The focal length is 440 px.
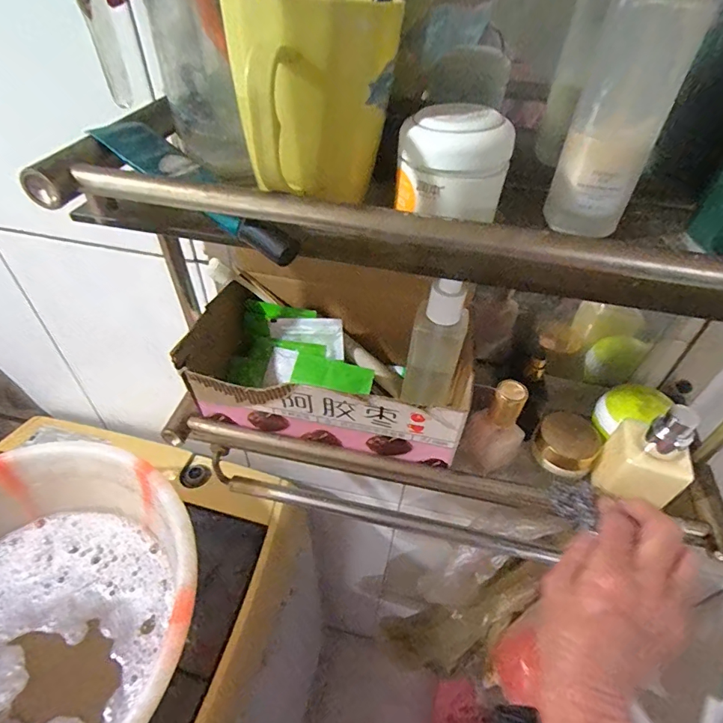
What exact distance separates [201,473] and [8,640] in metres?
0.257

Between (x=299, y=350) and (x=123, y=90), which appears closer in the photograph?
(x=123, y=90)

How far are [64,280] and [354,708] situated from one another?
3.677 feet

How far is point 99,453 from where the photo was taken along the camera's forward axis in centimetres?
52.6

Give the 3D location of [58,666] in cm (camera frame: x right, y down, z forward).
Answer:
(-31.3, 31.5, 45.8)

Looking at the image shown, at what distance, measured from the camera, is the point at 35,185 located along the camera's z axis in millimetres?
228

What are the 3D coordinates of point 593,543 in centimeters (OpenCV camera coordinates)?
(16.2, 12.7, 30.9)

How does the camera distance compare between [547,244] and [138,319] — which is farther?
[138,319]

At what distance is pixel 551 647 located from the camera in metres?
0.291

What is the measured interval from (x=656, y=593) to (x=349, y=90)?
0.342m

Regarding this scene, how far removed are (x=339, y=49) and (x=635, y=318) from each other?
1.297 ft

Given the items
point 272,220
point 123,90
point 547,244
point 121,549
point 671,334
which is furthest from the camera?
point 121,549

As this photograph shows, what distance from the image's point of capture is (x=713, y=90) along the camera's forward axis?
0.999ft

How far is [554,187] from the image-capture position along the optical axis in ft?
0.864

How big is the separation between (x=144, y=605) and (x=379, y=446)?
1.158 feet

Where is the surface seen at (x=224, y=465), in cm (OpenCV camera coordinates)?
(-19.4, 14.8, 62.9)

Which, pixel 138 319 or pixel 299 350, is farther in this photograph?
pixel 138 319

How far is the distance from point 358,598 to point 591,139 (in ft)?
3.886

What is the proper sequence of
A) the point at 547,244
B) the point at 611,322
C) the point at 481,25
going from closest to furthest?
the point at 547,244 → the point at 611,322 → the point at 481,25

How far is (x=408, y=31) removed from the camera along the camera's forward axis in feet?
1.018

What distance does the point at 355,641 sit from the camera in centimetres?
112.1

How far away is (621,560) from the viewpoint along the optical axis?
0.964 feet

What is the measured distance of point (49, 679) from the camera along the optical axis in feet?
1.474
